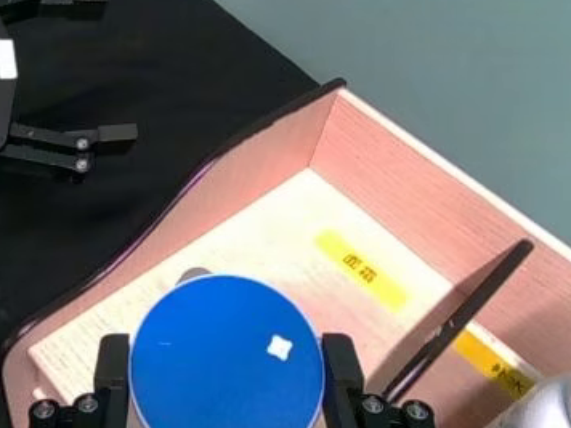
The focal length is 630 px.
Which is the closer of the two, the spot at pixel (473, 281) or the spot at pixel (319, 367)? The spot at pixel (319, 367)
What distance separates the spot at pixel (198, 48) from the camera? 0.531 m
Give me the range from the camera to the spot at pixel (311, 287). 0.293 m
